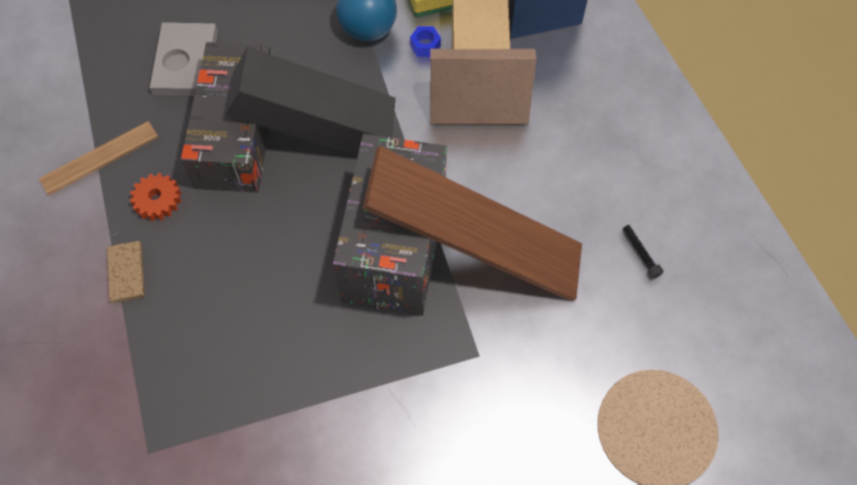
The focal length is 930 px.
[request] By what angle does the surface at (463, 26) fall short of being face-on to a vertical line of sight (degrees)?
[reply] around 0 degrees
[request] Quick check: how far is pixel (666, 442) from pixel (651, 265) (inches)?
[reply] around 5.8 in
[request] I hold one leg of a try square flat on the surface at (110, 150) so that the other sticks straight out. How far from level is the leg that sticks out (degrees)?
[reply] around 90 degrees
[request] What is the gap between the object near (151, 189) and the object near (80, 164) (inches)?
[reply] around 1.4 in
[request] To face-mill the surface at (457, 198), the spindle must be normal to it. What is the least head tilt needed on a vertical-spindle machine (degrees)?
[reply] around 33 degrees
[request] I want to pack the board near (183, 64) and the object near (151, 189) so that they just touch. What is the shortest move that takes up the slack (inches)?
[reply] around 3.5 in
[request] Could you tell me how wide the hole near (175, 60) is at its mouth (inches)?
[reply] around 1.0 in
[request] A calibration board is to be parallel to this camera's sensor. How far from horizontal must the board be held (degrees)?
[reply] around 26 degrees
